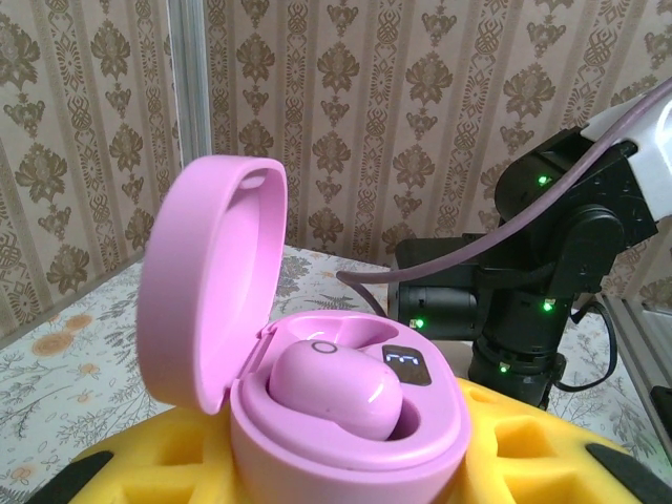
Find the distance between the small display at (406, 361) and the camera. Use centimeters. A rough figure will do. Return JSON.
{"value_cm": 8}
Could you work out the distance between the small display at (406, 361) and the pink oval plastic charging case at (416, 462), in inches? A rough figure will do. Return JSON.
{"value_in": 1}
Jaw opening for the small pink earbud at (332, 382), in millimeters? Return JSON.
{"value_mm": 13}
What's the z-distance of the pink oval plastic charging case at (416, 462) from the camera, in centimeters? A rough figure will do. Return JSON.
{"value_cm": 6}
